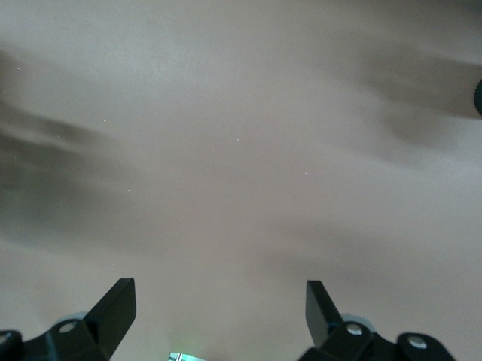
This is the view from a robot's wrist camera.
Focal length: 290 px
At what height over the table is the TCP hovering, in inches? The drop is 16.8 inches.
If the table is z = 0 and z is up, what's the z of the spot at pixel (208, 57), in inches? Its height is 0.0 inches.
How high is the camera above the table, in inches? The camera is at 22.7 inches.
